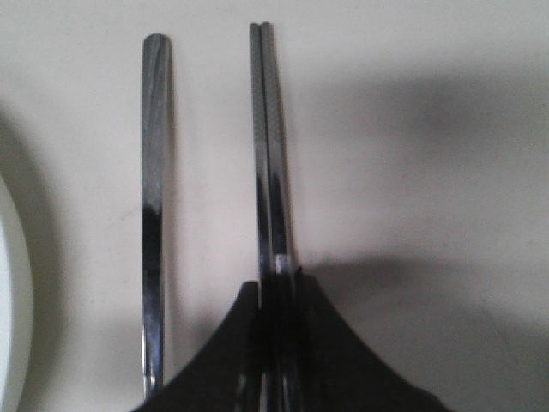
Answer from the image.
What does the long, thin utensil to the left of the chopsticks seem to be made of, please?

Shiny metal

Quick one: fingertip distance to the chopsticks located at (268, 146) in centimetres?

5.2 cm.

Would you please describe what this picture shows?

A pair of chopsticks and a shiny utensil handle lie on a pale surface beside the edge of a white dish, with a dark gripper reaching in from the bottom.

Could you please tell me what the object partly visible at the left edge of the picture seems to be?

The rim of a round white dish

From fingertips to the point located at (153, 207), what's the distance in centimetres?

5.4 cm.

